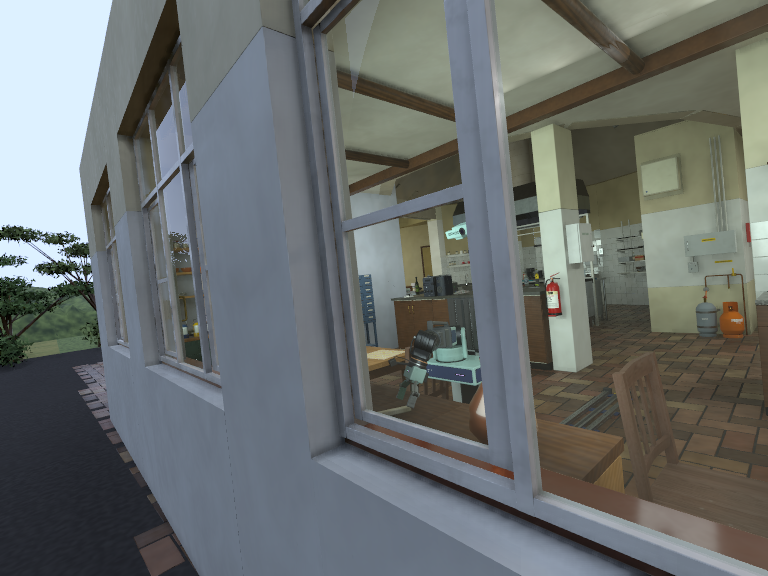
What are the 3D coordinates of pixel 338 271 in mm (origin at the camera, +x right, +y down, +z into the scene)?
(-116, -42, 987)

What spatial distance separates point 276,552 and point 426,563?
0.692 metres

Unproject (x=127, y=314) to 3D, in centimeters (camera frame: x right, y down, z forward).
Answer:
(-189.1, 19.5, 284.4)

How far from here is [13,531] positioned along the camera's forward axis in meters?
2.468

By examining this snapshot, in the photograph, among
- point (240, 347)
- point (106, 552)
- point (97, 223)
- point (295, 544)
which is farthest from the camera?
point (97, 223)

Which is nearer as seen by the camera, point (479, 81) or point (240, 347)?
point (479, 81)

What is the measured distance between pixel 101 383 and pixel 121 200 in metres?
6.101

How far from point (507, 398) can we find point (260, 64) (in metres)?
0.903

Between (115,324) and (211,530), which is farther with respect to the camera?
(115,324)

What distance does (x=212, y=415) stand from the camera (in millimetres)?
1471

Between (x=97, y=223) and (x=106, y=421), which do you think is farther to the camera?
(x=106, y=421)

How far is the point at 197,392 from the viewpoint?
1.668 meters

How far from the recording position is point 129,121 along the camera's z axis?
2.307 meters

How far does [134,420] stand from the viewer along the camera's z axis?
10.179ft

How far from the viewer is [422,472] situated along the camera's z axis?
0.770 m

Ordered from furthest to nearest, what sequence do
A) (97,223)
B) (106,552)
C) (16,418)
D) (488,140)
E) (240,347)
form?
(16,418) > (97,223) > (106,552) > (240,347) > (488,140)

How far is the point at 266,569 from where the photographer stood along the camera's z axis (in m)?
1.196

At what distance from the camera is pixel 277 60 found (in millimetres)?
905

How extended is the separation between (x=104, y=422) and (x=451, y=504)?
538.8cm

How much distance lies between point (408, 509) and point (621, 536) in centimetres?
32.4

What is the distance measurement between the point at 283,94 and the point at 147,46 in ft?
4.094

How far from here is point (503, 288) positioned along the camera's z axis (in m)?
0.578

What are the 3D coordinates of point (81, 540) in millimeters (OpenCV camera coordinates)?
(-1799, 1501, 2293)
